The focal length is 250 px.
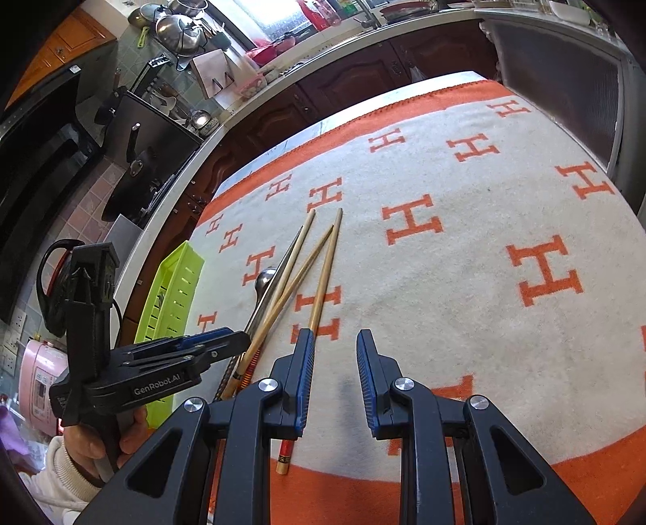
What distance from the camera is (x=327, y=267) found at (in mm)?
214

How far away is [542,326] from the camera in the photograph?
0.10 meters

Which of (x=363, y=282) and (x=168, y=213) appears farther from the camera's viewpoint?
(x=168, y=213)

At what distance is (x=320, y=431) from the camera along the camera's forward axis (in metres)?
0.14

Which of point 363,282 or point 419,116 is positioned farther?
point 419,116

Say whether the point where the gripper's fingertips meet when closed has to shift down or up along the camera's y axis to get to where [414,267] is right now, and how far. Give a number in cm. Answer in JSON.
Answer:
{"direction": "up", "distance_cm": 4.3}

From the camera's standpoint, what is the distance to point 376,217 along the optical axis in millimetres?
216

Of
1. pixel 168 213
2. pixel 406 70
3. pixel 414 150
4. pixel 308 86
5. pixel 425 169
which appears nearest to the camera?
pixel 425 169

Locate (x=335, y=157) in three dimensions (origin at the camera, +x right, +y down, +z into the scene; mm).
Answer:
(2, -165, 315)

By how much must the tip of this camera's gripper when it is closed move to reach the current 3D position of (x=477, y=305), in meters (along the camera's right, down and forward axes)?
(0.088, -0.019, 0.005)

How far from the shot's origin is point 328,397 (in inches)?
6.12

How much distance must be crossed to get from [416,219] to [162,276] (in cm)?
45.1

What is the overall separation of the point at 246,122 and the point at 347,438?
3.489ft

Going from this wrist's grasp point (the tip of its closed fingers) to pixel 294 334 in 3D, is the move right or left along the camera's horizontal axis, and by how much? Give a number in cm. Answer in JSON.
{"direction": "left", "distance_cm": 3.4}

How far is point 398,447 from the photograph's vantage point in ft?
0.38

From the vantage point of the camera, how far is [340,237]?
0.23m

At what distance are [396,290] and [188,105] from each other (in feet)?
4.31

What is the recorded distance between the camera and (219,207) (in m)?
0.48

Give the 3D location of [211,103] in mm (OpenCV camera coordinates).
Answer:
(-585, -826, 853)

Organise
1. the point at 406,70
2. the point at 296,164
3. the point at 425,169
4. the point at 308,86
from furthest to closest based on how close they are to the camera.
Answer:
the point at 308,86 > the point at 406,70 > the point at 296,164 > the point at 425,169

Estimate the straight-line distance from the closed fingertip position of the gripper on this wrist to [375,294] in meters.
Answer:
0.06

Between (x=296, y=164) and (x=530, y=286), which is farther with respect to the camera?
(x=296, y=164)

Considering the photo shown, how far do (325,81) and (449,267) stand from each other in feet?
2.87

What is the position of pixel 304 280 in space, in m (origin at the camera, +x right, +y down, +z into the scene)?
(-0.027, 0.004, 0.225)

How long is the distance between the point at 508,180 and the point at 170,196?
0.75 m

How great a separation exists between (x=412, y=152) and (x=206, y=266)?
1.120 feet

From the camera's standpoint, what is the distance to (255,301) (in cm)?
24.9
